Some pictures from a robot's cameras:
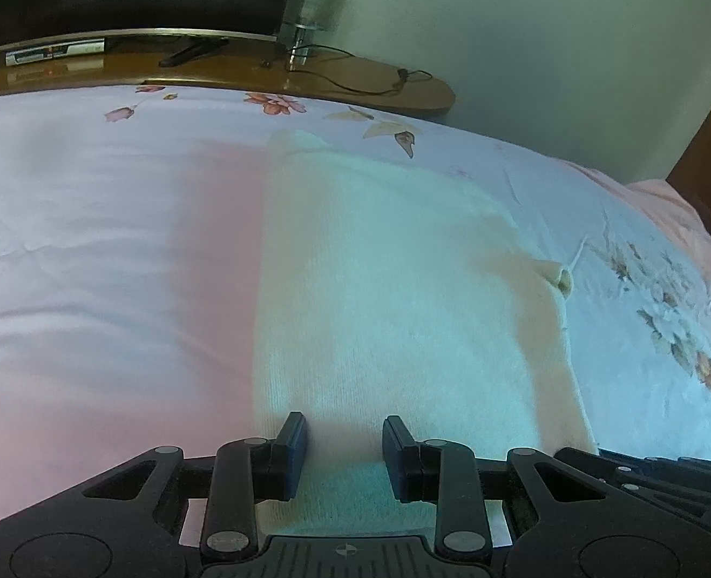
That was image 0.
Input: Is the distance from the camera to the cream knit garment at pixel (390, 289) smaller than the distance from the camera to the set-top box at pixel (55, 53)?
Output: yes
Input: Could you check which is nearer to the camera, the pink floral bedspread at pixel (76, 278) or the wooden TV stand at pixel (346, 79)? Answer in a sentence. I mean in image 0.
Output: Checking the pink floral bedspread at pixel (76, 278) against the wooden TV stand at pixel (346, 79), the one with less depth is the pink floral bedspread.
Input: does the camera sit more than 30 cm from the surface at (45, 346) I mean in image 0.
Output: no
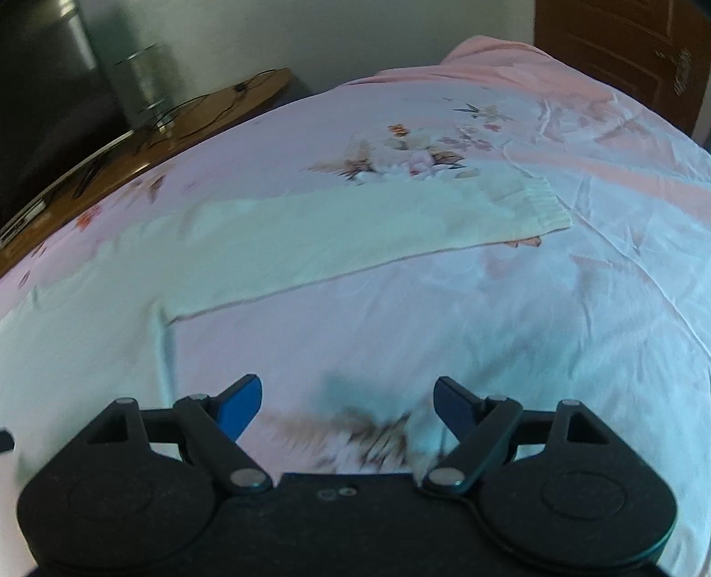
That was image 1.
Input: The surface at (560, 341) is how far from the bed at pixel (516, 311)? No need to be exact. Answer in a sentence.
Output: Between the bed at pixel (516, 311) and the surface at (560, 341), the distance is 4 cm.
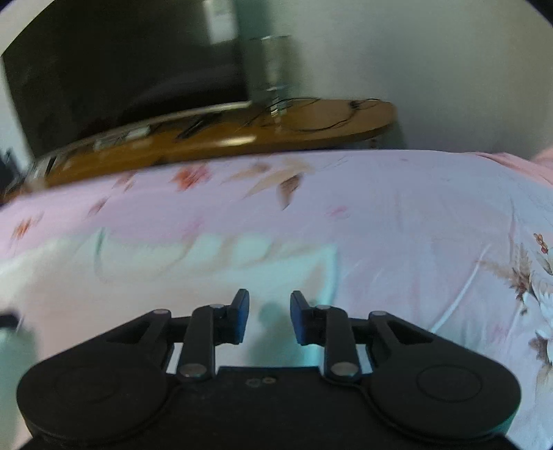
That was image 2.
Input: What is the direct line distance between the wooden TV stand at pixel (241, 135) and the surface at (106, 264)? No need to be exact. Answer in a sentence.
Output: The vector from the wooden TV stand at pixel (241, 135) to the surface at (106, 264) has a length of 55 cm.
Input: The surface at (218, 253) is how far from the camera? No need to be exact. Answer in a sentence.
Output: The picture puts the surface at (218, 253) at a depth of 24 cm.
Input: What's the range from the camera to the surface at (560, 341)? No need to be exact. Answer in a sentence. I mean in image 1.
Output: The surface at (560, 341) appears at a camera distance of 21 cm.
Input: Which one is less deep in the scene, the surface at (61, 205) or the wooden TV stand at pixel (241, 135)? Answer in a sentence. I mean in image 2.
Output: Of the surface at (61, 205) and the wooden TV stand at pixel (241, 135), the lower depth value goes to the surface at (61, 205).
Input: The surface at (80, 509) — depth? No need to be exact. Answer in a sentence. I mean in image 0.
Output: The range from the camera to the surface at (80, 509) is 6 cm.
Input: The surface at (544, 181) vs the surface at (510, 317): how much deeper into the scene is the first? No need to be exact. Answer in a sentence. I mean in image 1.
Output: The surface at (544, 181) sits deeper in the scene than the surface at (510, 317), by 9 cm.
